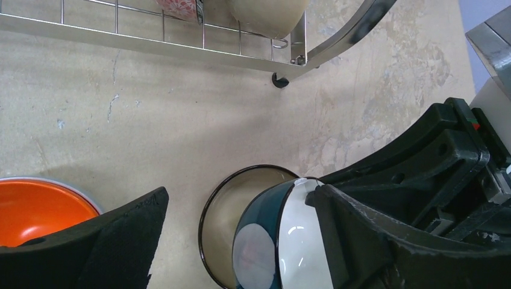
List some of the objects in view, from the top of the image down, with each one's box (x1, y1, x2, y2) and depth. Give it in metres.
metal dish rack: [0, 0, 396, 88], 0.273 m
orange bowl: [0, 178, 101, 247], 0.191 m

